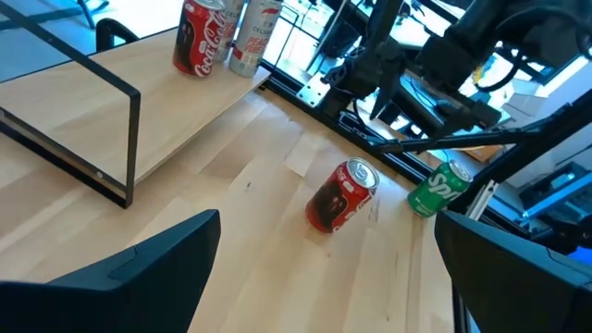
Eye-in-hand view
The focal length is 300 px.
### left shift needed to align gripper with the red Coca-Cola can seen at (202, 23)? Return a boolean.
true

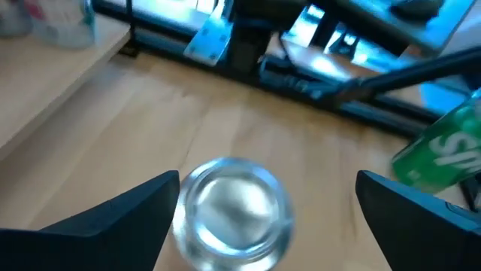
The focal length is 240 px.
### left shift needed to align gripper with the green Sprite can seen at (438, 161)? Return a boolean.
false

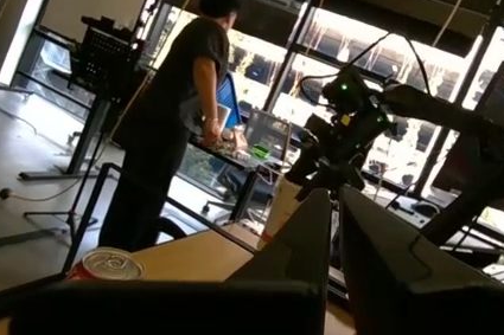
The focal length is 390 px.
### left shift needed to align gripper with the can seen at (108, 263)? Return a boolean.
true

